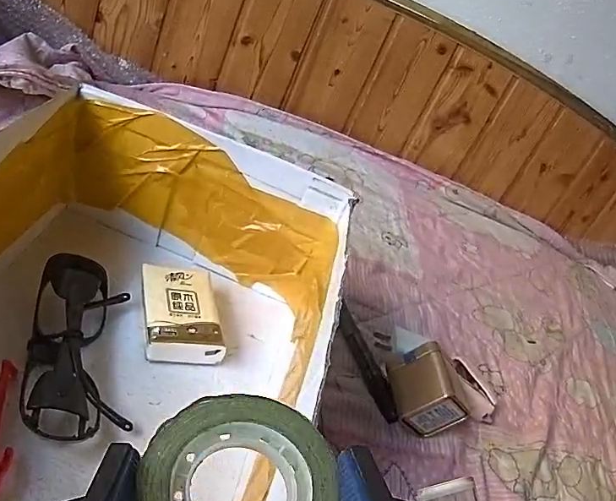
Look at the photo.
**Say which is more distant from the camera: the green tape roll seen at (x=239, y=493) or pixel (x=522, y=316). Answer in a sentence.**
Of the green tape roll seen at (x=239, y=493) and pixel (x=522, y=316), the more distant from the viewpoint is pixel (x=522, y=316).

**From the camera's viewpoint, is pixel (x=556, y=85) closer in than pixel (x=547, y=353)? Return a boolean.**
false

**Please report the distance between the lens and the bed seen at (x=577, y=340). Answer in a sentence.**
The distance from the camera to the bed seen at (x=577, y=340) comes out to 59.7 centimetres.

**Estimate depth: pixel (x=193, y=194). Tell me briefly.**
The camera sees pixel (x=193, y=194) at a depth of 38.1 centimetres.

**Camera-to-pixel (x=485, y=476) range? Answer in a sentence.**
Seen from the camera, pixel (x=485, y=476) lies at a depth of 37.4 centimetres.

